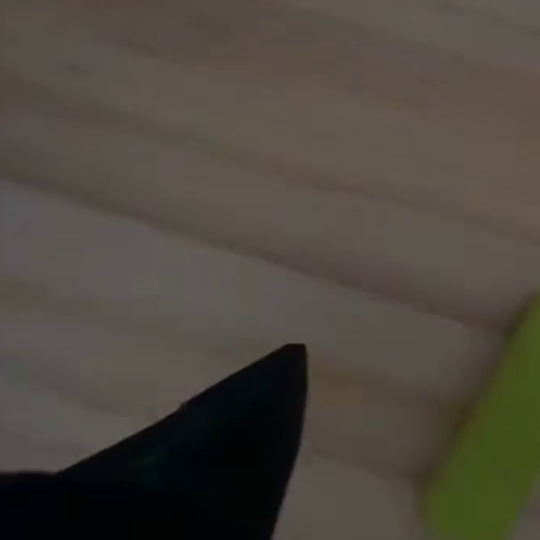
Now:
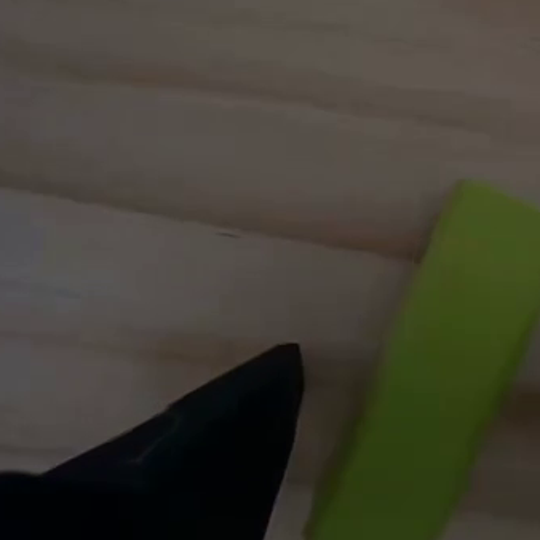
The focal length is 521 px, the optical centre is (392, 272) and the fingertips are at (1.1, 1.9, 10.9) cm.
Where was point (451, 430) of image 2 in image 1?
[524, 450]
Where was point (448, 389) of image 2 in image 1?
[524, 423]
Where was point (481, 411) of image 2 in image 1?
out of view
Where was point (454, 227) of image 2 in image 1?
[539, 317]
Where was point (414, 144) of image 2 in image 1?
[511, 255]
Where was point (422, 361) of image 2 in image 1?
[508, 403]
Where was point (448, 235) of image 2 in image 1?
[536, 323]
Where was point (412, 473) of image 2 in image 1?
[494, 476]
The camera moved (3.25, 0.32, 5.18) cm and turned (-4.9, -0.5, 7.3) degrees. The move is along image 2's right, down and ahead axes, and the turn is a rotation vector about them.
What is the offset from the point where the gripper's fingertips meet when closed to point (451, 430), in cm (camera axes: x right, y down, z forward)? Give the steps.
In image 1: (524, 450)
Lens distortion: small
With the camera's turn undone = (524, 450) rotated by (4.9, 0.5, -7.3) degrees = (544, 384)
Disparity in x = 544 - 451 = 93 px
Pixels from centre = 544 - 392 = 152 px
Depth = (focal length * move right - pixels from centre * move ahead) / disparity = (521 * 3.25 - 152 * 5.18) / 93 = (1693.25 - 787.36) / 93 = 905.89 / 93 = 9.7 cm
Right of the camera = (x - centre x) * depth / focal length = (451 - 392) * 9.7 / 521 = 1.1 cm
Down from the camera = (y - centre y) * depth / focal length = (430 - 272) * 9.7 / 521 = 2.9 cm
From the fingertips = (right, down, depth) - fingertips = (1.1, 2.9, 9.7) - (1.1, 1.9, 10.9) = (0.0, 1.0, -1.2) cm
Between the fingers? yes
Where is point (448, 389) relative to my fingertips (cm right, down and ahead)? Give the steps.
In image 1: (524, 423)
Lens distortion: small
With the camera's turn undone = (524, 423) rotated by (4.9, 0.5, -7.3) degrees = (541, 358)
Disparity in x = 541 - 448 = 93 px
Pixels from centre = 541 - 392 = 149 px
Depth = (focal length * move right - pixels from centre * move ahead) / disparity = (521 * 3.25 - 149 * 5.18) / 93 = (1693.25 - 771.82) / 93 = 921.43 / 93 = 9.9 cm
Right of the camera = (x - centre x) * depth / focal length = (448 - 392) * 9.9 / 521 = 1.1 cm
Down from the camera = (y - centre y) * depth / focal length = (389 - 272) * 9.9 / 521 = 2.2 cm
From the fingertips = (right, down, depth) - fingertips = (1.1, 2.2, 9.9) - (1.1, 1.9, 10.9) = (0.0, 0.3, -1.0) cm
Between the fingers? yes
